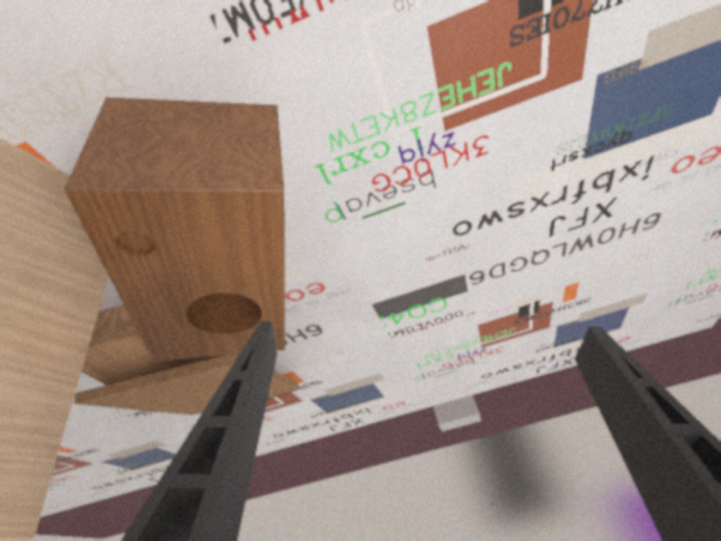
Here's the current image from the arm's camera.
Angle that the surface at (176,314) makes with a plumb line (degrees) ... 90
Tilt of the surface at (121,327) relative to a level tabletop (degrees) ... 90
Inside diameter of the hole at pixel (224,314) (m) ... 0.04
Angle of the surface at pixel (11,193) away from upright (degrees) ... 0
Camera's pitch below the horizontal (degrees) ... 39
